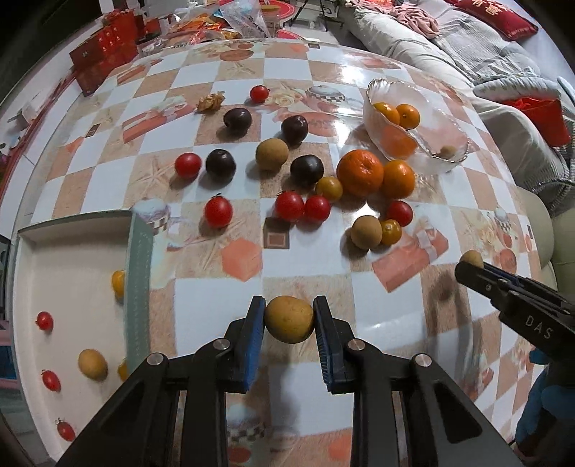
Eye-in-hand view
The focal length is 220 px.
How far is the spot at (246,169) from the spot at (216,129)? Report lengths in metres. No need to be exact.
0.07

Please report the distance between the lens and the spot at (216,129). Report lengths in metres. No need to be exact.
0.19

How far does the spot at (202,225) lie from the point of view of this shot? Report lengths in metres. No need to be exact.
0.16

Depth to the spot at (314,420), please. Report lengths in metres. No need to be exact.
0.12

